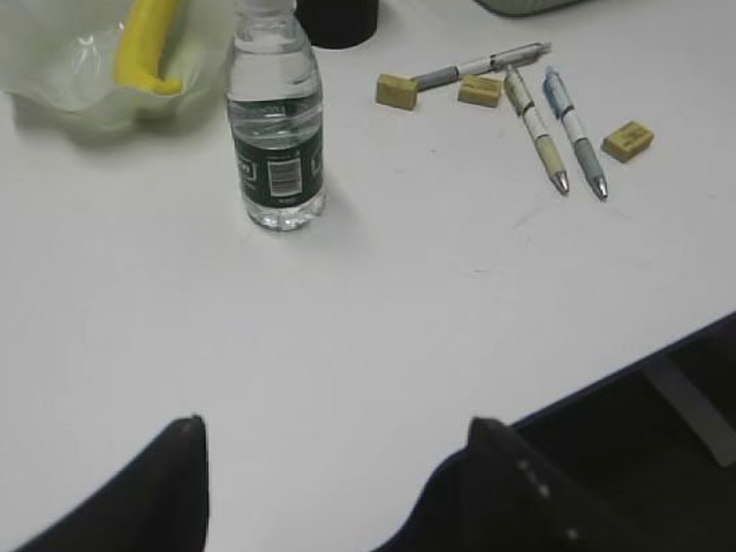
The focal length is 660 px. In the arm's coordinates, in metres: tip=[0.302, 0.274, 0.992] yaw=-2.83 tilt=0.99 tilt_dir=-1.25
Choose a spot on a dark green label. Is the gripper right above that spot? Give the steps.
Dark green label: pixel (276, 170)
Going straight down, the gripper lands: below the picture
Error right in the picture ~ -0.033 m
Error up in the picture ~ 0.256 m
Picture right, in the arm's axes = (cos(yaw), sin(yaw)) = (cos(-2.83), sin(-2.83)) = (-0.952, -0.307)
Picture up, in the arm's axes = (-sin(yaw), cos(yaw)) = (0.307, -0.952)
Move = error right * picture right + error up * picture up = -0.033 * (-0.952, -0.307) + 0.256 * (0.307, -0.952) = (0.110, -0.234) m
Target = tip + move = (0.302, 0.274) + (0.110, -0.234) = (0.412, 0.040) m
Length of the move = sqrt(0.110**2 + (-0.234)**2) = 0.259 m
Lined up (within 0.02 m)? 0.259 >= 0.02, so no
